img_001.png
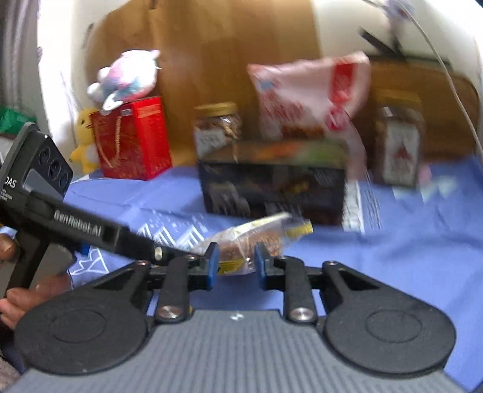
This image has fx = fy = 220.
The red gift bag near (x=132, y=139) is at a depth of 0.466 metres.
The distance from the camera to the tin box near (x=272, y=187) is 0.264 metres.
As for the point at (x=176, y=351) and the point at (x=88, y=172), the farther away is the point at (x=88, y=172).
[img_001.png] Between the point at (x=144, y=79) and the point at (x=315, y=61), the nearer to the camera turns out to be the point at (x=315, y=61).
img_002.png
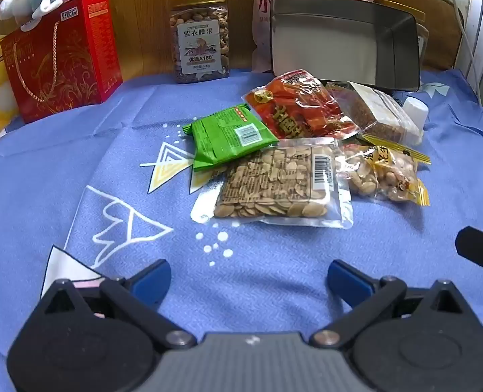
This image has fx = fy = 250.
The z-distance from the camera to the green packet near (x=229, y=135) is 0.206 metres.
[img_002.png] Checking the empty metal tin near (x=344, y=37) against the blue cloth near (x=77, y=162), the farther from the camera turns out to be the empty metal tin.
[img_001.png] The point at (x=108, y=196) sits 0.431 metres from the camera.
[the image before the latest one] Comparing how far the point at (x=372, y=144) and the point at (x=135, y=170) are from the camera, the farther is the point at (x=135, y=170).
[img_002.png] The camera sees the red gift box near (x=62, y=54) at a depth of 0.265 metres.
